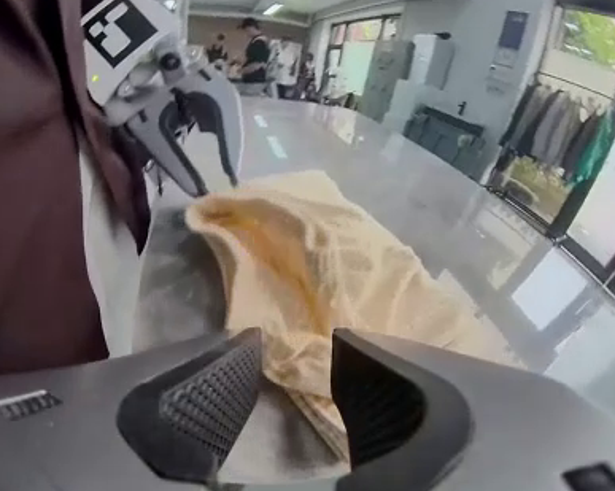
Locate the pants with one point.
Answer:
(321, 251)

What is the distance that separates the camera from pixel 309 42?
4722 millimetres

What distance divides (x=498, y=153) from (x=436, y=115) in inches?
32.55

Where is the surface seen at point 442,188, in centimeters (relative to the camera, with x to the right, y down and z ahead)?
(28.1, -11.2, 45.1)

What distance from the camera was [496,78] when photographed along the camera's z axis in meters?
1.86

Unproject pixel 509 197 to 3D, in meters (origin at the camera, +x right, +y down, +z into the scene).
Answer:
(2.396, -0.488, 2.337)

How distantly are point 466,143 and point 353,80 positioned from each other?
3.46 metres

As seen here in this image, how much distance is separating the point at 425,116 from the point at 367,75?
1475mm

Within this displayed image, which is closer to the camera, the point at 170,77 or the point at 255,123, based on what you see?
the point at 170,77

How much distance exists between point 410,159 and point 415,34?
380.1 centimetres

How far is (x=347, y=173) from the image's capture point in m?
0.42

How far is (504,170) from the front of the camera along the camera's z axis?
7.055 ft

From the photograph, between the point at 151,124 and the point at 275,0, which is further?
the point at 275,0

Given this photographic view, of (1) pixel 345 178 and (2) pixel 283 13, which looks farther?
(2) pixel 283 13

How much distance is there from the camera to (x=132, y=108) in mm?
137

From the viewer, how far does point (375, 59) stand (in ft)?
9.72

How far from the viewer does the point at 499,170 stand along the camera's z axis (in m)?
2.18

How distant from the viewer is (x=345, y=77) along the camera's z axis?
449.3cm
